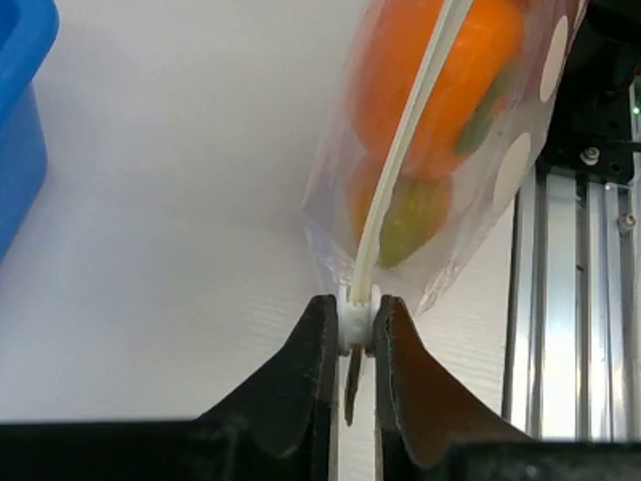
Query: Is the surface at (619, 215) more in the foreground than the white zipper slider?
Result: No.
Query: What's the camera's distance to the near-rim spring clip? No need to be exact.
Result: This photo doesn't show any near-rim spring clip.
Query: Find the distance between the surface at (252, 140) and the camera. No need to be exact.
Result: ~43 cm.
